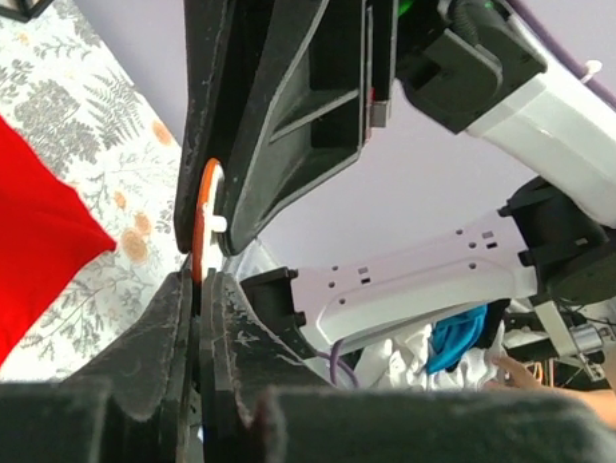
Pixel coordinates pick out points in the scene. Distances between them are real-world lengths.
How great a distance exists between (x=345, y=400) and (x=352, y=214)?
0.824 m

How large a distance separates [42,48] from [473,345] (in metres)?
0.768

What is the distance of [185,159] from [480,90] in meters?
0.188

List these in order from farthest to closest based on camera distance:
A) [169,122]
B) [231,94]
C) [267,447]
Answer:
[169,122], [231,94], [267,447]

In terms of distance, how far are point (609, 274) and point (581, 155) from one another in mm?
130

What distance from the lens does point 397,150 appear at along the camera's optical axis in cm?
79.9

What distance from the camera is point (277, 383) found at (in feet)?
0.254

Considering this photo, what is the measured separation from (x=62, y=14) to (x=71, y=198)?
0.280 metres

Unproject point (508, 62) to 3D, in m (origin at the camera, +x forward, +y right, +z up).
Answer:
(0.307, 0.099, 0.086)

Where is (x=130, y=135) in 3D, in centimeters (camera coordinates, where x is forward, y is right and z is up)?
(68.5, -22.1, 11.9)

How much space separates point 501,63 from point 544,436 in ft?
0.981

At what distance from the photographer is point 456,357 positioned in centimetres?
93.9

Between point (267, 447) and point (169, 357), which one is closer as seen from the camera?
point (267, 447)

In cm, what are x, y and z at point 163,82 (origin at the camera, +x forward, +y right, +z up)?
(76.9, -20.1, 20.6)

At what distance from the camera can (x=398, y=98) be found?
2.505 ft

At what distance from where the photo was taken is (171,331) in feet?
0.315

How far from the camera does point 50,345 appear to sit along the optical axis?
444 mm

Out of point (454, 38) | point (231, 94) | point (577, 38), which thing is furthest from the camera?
point (577, 38)

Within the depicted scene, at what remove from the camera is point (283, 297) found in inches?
20.70

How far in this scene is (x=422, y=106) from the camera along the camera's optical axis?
30.4 cm

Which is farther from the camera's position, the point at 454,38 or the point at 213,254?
the point at 454,38

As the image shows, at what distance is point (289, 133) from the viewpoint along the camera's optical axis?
17.7 cm

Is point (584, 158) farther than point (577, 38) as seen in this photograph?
No
